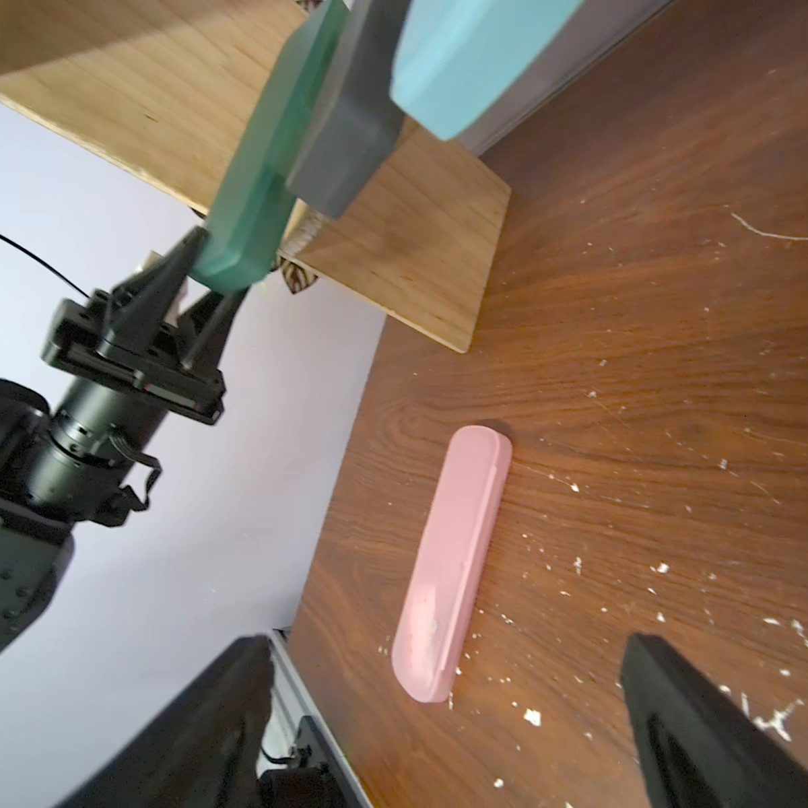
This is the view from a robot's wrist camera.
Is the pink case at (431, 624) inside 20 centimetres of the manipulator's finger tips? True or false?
false
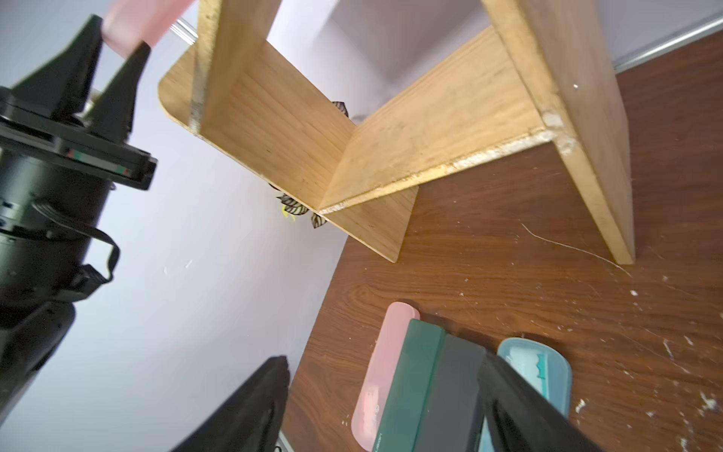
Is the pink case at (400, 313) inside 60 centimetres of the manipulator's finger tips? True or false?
true
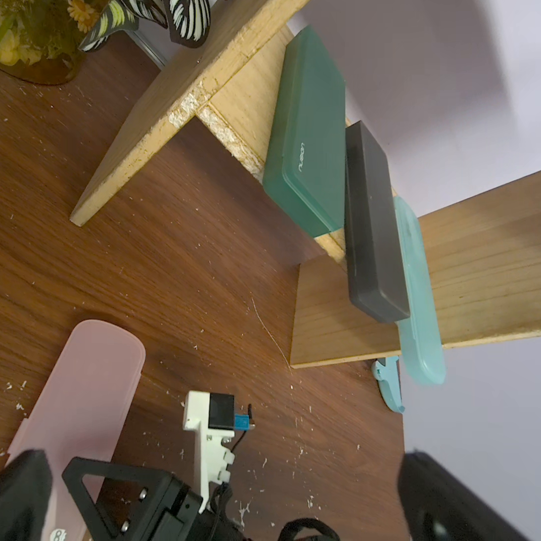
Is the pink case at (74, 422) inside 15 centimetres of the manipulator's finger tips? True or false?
false
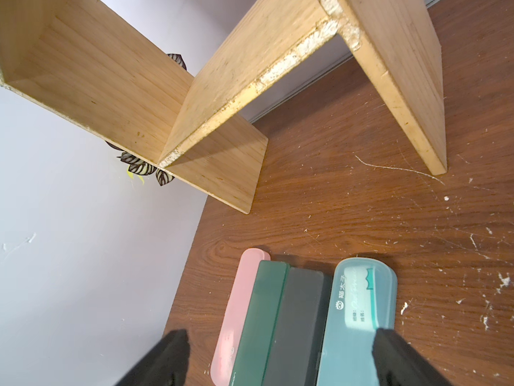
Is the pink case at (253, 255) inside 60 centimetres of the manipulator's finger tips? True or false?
true
